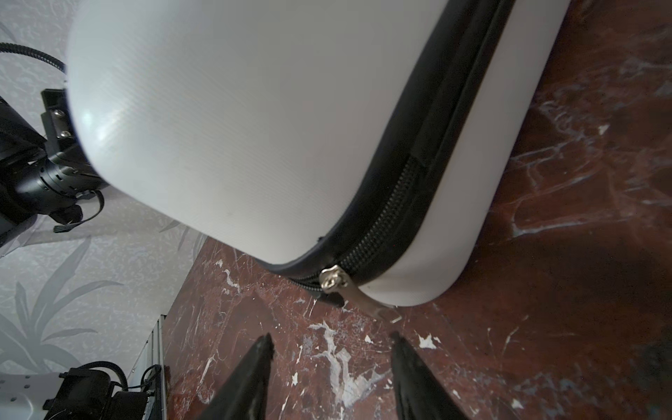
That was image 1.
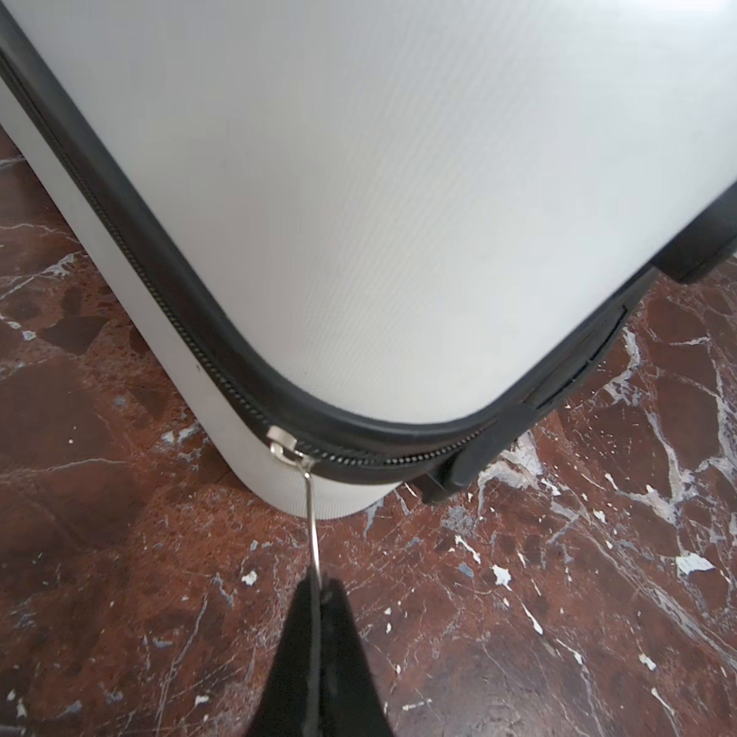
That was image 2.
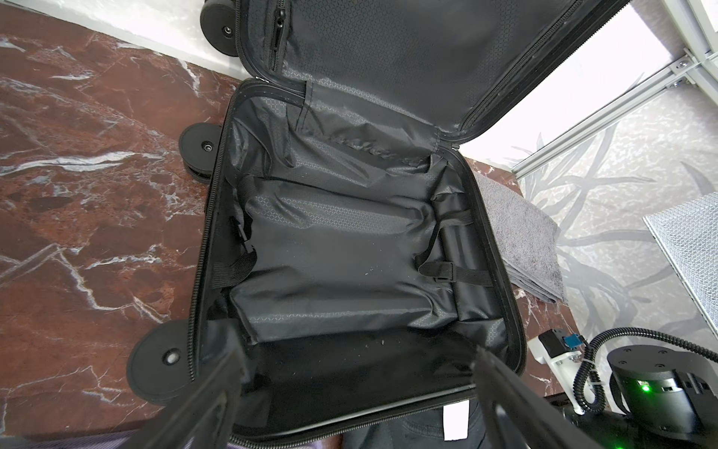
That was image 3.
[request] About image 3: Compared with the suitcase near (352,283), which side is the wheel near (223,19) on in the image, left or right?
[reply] Left
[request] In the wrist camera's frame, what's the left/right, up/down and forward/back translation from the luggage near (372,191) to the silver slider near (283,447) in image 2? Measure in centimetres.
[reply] Left 1.8 centimetres / down 4.6 centimetres / forward 4.3 centimetres
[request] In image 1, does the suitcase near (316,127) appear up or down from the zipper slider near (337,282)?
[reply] Up
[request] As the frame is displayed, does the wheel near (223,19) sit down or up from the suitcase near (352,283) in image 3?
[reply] Up
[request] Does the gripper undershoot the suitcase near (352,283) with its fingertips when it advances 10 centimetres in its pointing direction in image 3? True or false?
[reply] True
